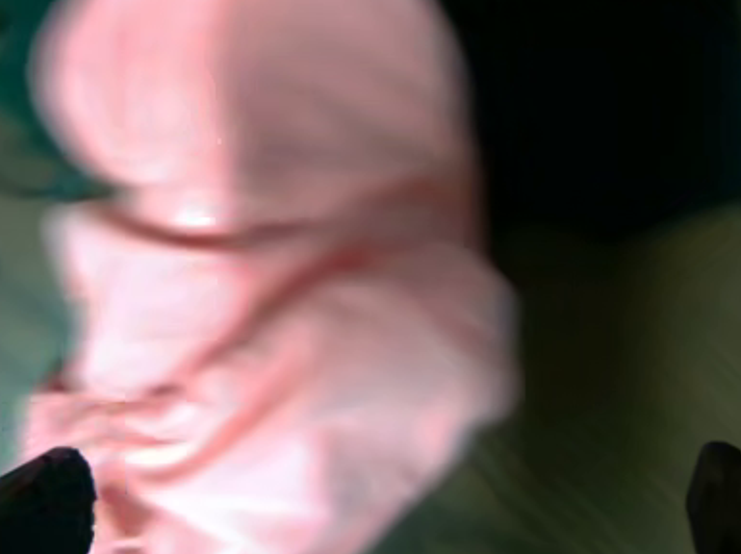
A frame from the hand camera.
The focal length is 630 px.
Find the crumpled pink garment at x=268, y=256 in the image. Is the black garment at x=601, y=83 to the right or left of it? right
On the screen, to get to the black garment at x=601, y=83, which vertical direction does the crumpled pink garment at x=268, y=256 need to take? up
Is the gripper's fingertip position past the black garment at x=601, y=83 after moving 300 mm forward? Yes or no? yes
